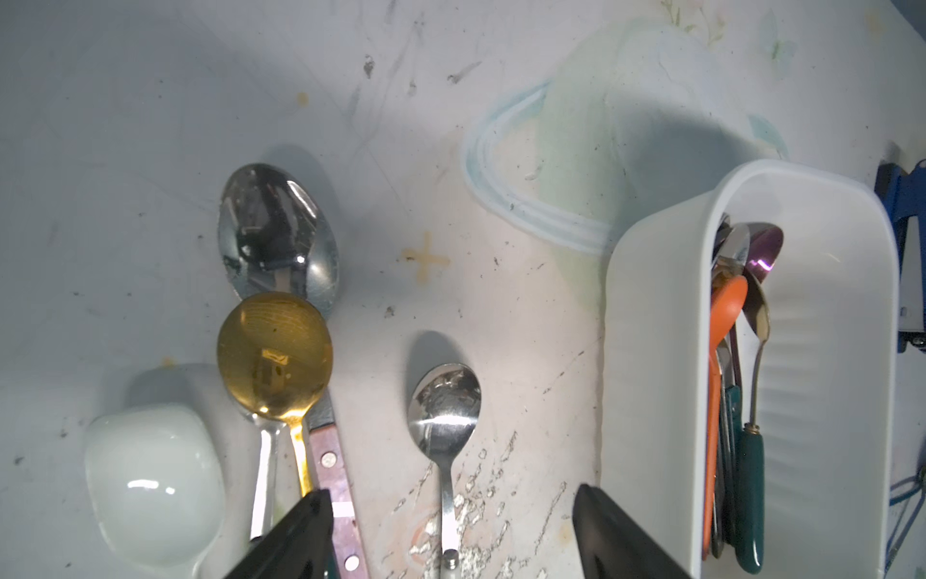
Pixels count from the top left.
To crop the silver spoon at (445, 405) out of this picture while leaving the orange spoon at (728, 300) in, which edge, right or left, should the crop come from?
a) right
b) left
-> b
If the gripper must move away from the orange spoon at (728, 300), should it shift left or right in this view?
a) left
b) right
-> a
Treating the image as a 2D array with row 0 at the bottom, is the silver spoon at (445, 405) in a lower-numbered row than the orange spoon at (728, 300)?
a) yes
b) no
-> a
